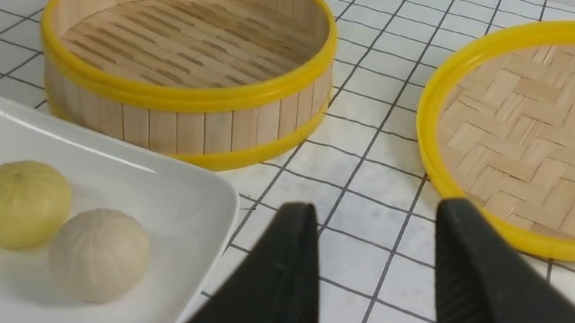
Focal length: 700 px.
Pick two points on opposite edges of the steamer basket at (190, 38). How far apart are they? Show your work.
Actual size ≈ 21.4 cm
Edge pixels: (41, 28), (331, 86)
Apparent size = √((331 - 41)² + (86 - 28)²) = 296 px
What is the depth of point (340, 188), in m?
0.49
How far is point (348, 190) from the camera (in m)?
0.49
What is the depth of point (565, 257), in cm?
44.6
